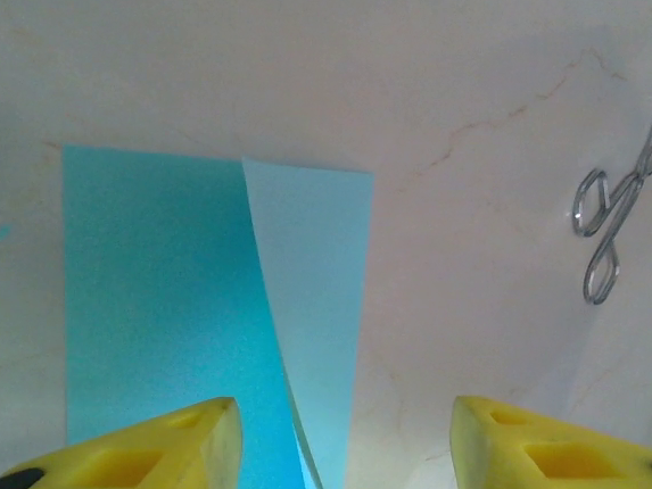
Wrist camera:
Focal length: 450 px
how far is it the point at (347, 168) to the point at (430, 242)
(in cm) 5.8 cm
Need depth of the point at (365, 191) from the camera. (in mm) 163 mm
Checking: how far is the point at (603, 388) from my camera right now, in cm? 39.0 cm
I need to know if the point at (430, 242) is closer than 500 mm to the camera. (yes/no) yes
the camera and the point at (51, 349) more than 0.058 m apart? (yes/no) yes
